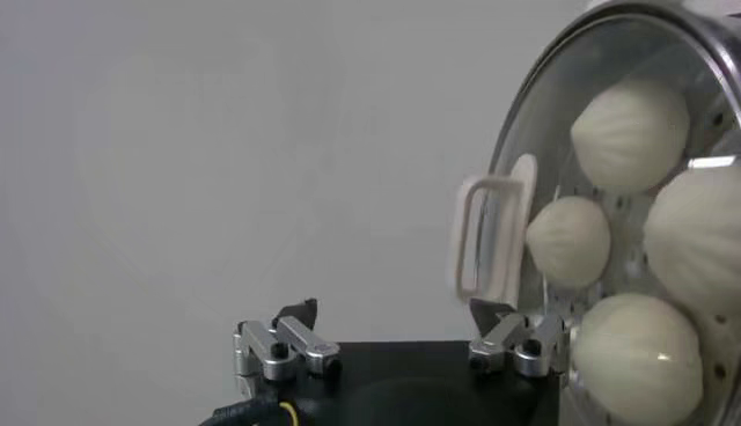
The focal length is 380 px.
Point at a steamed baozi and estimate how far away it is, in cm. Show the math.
Location: (629, 131)
Endpoints: (592, 102), (671, 167)
Size in pixels = sqrt((671 - 592)**2 + (167 - 102)**2) = 102 px
Physical size ~ 6.4 cm
Distance from the camera = focal length * physical size / size in pixels = 380 * 6.4 / 102 = 23.8 cm
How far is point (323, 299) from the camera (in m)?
0.56
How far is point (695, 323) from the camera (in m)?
0.21
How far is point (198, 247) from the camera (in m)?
0.55
